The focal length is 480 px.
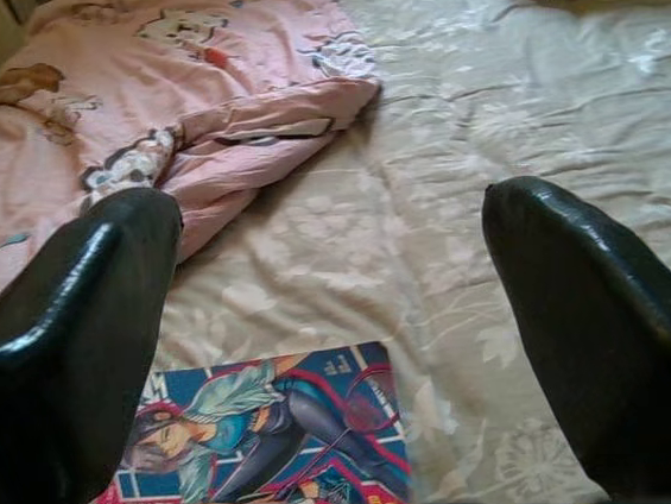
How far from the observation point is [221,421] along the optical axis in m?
0.25

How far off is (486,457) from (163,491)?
0.525ft

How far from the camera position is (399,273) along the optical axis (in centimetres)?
32.5

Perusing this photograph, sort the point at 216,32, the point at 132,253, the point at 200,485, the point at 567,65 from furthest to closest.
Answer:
the point at 216,32, the point at 567,65, the point at 200,485, the point at 132,253

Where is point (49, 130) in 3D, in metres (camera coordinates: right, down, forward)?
(-0.303, -0.129, 0.492)

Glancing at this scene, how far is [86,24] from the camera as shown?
70.7cm

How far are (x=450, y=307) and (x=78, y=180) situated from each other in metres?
0.33

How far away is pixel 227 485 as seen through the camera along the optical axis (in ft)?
0.74

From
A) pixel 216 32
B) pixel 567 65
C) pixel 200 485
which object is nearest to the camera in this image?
pixel 200 485

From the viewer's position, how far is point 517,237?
88 millimetres

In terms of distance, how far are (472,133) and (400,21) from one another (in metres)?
0.29

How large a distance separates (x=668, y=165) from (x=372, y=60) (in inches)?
12.55

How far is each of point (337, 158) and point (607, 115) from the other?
0.26 m

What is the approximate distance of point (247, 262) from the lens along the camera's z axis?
0.34 meters

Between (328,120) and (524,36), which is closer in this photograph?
(328,120)

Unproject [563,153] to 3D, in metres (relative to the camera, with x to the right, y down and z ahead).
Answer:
(0.198, -0.085, 0.407)

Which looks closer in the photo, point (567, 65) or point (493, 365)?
point (493, 365)

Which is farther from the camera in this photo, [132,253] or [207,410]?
[207,410]

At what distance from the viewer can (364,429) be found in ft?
0.79

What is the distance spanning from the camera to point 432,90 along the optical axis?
1.654 ft

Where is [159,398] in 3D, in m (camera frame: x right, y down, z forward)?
(-0.097, 0.081, 0.259)

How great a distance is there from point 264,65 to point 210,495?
47.4 centimetres

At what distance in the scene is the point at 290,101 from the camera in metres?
0.42
